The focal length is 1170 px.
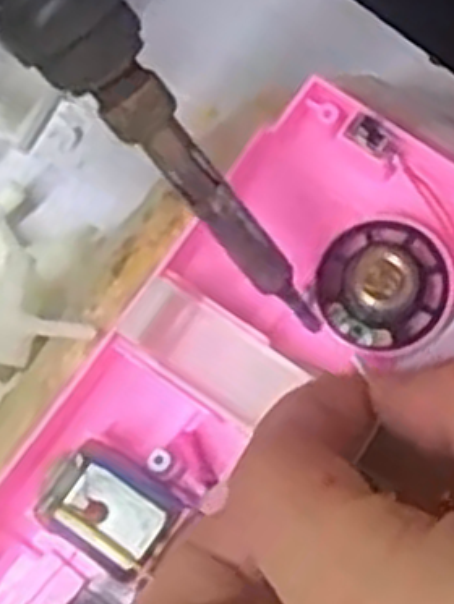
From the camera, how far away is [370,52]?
30.1 cm

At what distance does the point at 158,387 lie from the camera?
255mm

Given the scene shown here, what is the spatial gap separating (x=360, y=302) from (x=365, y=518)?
0.262 feet

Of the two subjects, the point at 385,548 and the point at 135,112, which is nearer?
the point at 385,548

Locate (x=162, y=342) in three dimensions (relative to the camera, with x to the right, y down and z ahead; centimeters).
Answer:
(-1.3, 0.9, 25.0)

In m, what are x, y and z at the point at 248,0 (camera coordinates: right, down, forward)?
(0.006, -0.081, 0.313)

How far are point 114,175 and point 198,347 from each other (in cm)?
7.1

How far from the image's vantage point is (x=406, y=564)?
0.168 meters

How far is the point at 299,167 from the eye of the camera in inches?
10.35

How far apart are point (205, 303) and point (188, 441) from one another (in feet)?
0.099

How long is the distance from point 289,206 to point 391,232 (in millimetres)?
26

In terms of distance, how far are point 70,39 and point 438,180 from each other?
9.0cm

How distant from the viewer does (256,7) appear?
0.312m

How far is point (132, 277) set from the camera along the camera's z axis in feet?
0.831

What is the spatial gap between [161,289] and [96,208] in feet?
0.196

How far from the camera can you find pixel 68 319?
25.5cm

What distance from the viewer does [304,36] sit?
1.007ft

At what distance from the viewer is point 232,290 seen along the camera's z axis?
10.14 inches

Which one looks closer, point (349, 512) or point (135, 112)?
point (349, 512)

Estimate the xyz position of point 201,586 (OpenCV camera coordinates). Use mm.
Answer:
(-4, 50, 208)
